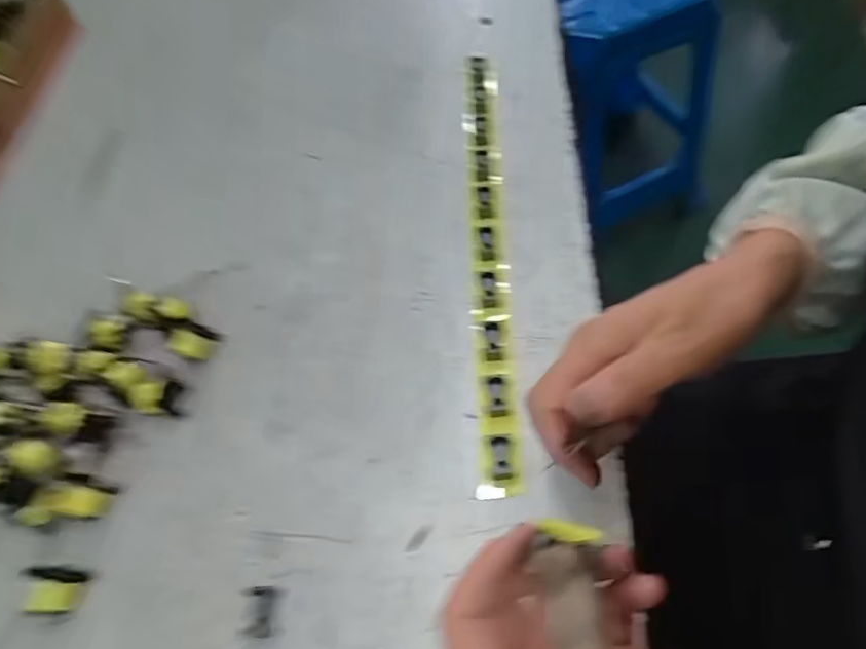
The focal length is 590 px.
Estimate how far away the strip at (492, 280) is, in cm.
38.9
